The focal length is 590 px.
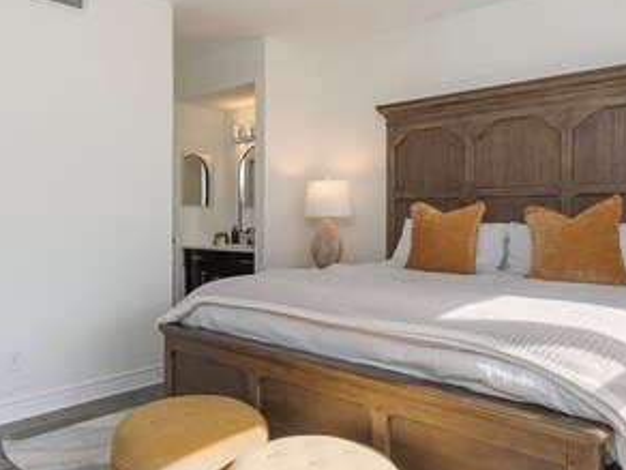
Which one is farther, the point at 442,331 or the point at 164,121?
the point at 164,121

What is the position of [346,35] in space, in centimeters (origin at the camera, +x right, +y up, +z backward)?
(25, 161, -477)

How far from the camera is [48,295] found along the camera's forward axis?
3.39 meters

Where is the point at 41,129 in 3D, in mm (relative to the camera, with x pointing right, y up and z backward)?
(-1586, 614, -3316)

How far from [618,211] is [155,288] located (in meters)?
2.84

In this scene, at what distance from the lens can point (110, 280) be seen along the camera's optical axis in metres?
3.73

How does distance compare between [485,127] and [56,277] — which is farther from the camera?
[485,127]

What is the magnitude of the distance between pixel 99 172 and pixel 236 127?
2486 millimetres

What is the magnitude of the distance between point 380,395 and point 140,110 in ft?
8.69

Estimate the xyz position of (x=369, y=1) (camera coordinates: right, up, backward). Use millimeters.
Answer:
(371, 1592, -4028)

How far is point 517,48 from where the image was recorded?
13.4ft

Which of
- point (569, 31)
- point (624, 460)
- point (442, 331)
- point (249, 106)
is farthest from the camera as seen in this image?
point (249, 106)

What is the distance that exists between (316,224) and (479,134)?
1.66 metres

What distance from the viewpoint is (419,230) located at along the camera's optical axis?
3.72 metres

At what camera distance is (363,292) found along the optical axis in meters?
2.43

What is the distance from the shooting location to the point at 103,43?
142 inches

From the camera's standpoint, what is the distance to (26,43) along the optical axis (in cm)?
323

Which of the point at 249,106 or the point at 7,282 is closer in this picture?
the point at 7,282

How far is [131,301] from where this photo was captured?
3.87 metres

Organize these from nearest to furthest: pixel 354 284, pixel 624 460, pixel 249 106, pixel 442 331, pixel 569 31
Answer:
pixel 624 460, pixel 442 331, pixel 354 284, pixel 569 31, pixel 249 106

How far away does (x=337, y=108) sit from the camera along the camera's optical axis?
5091 mm

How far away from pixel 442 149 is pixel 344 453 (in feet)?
9.55

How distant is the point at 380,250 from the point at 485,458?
3.00m
